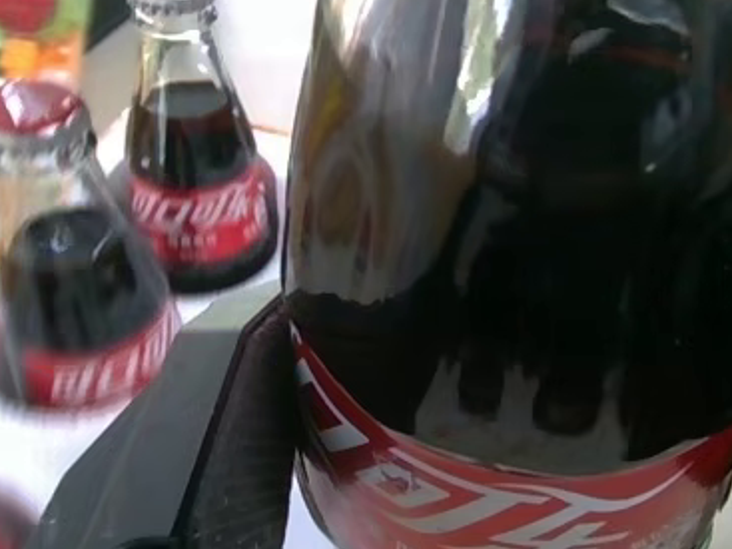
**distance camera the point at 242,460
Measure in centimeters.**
7.3 cm

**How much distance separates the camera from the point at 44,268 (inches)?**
8.6 in

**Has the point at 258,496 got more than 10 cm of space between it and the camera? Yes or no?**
No

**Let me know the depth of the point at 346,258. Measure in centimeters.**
7.2 cm

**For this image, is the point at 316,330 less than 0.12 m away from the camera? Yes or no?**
Yes

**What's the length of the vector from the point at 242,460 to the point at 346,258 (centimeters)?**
2.0 cm

